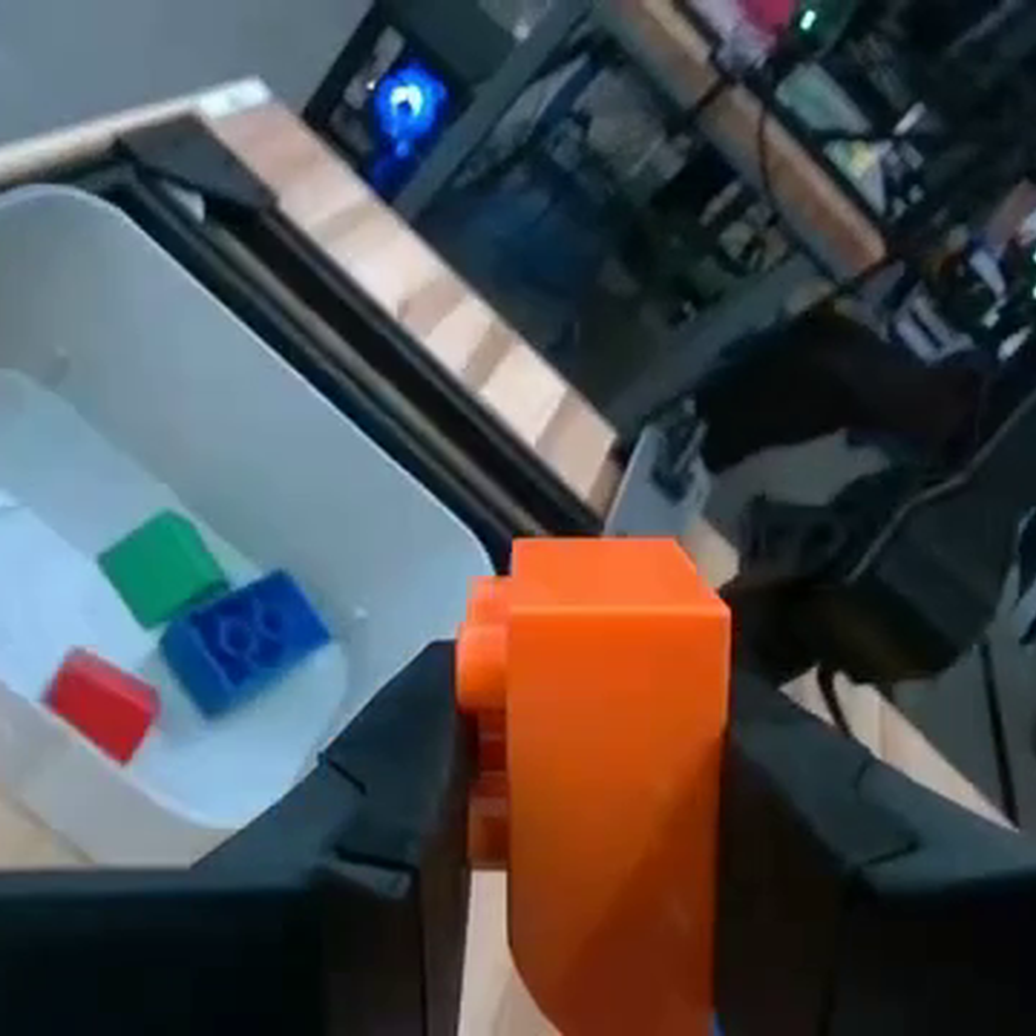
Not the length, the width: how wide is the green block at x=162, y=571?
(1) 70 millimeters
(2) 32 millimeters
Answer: (2)
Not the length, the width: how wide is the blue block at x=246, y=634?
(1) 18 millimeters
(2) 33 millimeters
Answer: (2)
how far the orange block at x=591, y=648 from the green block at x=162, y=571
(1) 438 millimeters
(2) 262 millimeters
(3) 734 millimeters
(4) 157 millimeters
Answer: (2)
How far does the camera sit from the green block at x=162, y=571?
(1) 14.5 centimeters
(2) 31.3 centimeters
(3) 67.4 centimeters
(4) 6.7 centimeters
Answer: (2)
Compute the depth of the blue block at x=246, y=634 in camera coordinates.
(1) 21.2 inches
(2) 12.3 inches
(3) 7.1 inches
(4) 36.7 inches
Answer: (2)
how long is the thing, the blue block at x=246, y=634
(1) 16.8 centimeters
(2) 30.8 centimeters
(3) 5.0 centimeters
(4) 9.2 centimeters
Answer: (3)
